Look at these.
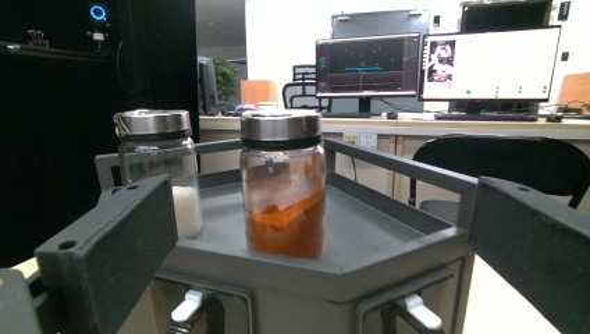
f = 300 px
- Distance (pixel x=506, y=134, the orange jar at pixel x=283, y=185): 1.5 meters
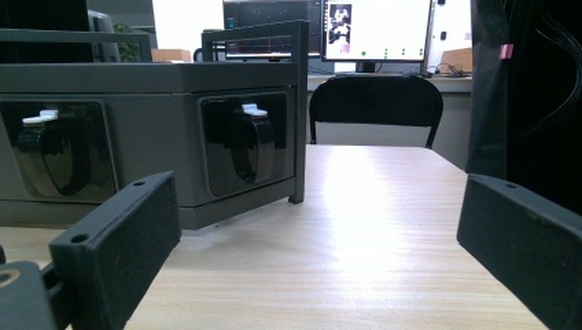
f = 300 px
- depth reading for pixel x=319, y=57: 1.9 meters
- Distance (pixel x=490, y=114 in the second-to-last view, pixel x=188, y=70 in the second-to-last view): 1.6 meters
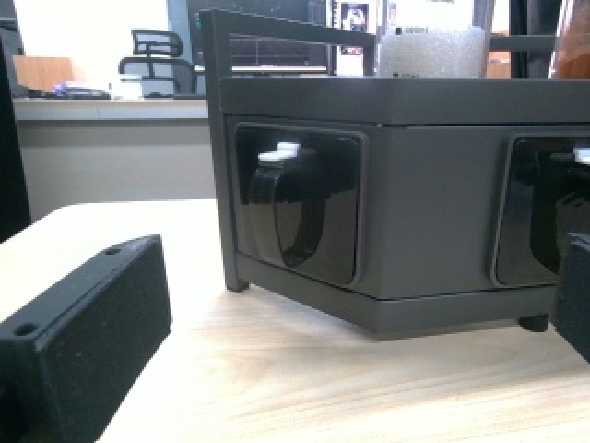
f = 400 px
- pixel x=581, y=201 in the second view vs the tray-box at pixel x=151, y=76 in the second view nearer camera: The tray-box at pixel x=151, y=76 in the second view
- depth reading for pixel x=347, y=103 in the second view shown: 1.0 meters
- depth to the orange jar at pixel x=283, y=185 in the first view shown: 0.2 meters
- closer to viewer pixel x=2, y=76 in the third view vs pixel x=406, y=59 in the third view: Pixel x=406, y=59 in the third view
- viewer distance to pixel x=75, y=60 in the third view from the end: 1.3 meters
